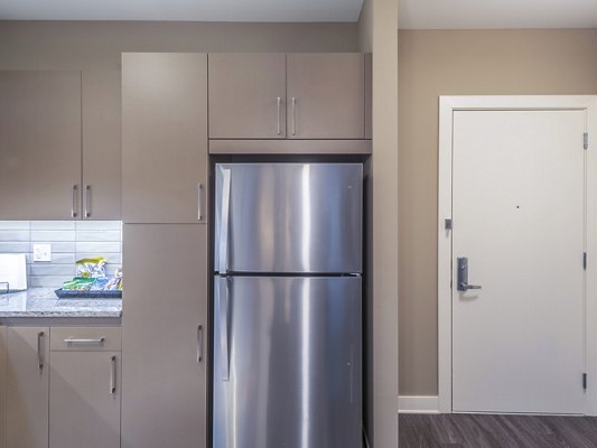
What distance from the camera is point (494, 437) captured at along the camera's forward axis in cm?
243

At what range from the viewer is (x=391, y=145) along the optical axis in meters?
2.05

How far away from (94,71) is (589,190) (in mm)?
3269

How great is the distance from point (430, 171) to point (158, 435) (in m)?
2.30

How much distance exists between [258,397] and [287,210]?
96 cm

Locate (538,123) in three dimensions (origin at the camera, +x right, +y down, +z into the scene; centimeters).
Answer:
(163, -68, 266)

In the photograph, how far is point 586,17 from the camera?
2.51 meters

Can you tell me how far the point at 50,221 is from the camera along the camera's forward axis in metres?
2.56

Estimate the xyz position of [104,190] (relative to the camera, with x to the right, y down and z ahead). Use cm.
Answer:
(-115, -20, 234)

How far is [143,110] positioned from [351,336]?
160 centimetres

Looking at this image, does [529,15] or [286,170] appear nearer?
[286,170]

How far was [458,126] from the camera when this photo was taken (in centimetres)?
268

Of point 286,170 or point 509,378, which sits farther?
point 509,378

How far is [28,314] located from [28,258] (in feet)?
2.51

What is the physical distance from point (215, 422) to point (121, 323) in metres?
0.71

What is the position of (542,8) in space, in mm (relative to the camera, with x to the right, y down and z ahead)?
(1498, -1323, 2404)

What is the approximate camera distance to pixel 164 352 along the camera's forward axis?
2.07 m

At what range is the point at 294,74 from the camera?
208 cm

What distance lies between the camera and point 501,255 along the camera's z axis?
8.79 feet

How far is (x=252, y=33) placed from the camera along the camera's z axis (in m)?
2.64

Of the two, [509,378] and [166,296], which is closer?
[166,296]
